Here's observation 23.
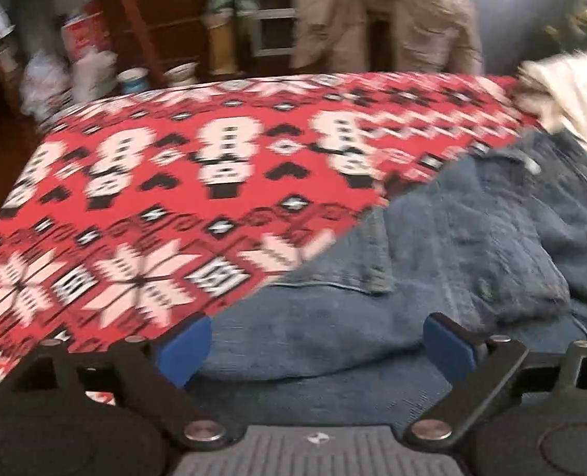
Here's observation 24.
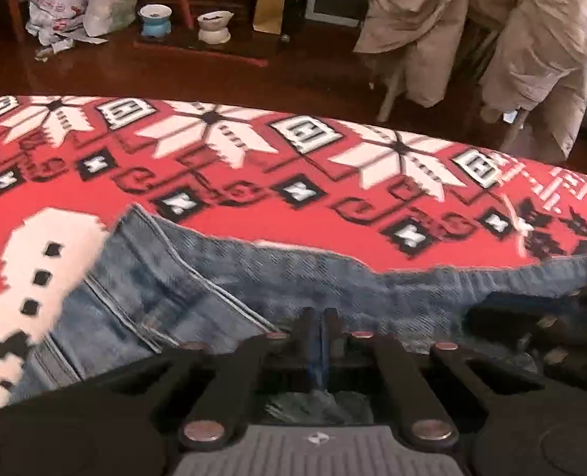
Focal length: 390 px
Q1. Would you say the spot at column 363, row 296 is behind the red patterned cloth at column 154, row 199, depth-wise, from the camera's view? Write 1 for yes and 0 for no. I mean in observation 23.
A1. 0

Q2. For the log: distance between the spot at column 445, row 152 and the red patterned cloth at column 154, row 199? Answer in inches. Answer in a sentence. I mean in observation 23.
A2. The estimated distance from the red patterned cloth at column 154, row 199 to the spot at column 445, row 152 is 12.2 inches.

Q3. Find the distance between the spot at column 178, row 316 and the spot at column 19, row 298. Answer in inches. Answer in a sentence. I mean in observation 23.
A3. The real-world distance between the spot at column 178, row 316 and the spot at column 19, row 298 is approximately 6.4 inches.

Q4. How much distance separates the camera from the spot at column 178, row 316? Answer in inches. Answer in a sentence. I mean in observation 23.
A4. In camera coordinates, the spot at column 178, row 316 has a depth of 10.8 inches.

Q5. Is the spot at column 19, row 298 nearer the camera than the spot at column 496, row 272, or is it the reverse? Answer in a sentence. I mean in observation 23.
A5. Between the spot at column 19, row 298 and the spot at column 496, row 272, the one more in the foreground is the spot at column 496, row 272.

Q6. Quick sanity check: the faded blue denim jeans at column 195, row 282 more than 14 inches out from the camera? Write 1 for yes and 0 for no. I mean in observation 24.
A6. 0

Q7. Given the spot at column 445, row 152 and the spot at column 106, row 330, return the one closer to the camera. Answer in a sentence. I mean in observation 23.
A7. Comparing the spot at column 445, row 152 and the spot at column 106, row 330, the smaller distance from the camera belongs to the spot at column 106, row 330.

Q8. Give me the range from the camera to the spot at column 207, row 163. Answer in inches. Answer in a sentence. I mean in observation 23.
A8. The distance from the camera to the spot at column 207, row 163 is 15.5 inches.

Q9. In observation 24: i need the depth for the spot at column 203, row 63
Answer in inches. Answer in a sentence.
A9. The camera is separated from the spot at column 203, row 63 by 47.0 inches.

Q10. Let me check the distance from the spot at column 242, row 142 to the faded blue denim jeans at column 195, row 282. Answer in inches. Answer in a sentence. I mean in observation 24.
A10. In the real scene, the spot at column 242, row 142 and the faded blue denim jeans at column 195, row 282 are separated by 4.5 inches, point to point.

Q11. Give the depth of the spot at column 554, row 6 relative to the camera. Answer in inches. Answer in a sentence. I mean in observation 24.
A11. The depth of the spot at column 554, row 6 is 20.2 inches.

